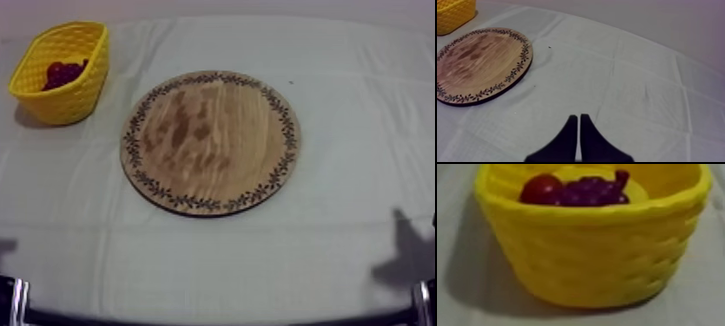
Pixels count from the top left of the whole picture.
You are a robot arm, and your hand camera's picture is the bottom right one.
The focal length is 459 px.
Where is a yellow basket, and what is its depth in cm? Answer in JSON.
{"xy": [589, 259], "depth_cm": 34.4}
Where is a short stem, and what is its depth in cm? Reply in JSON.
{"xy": [623, 177], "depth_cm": 46.5}
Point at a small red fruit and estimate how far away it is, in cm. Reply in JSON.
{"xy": [540, 189], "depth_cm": 47.2}
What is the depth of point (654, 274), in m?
0.369
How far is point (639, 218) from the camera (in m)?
0.320
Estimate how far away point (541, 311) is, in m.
0.399
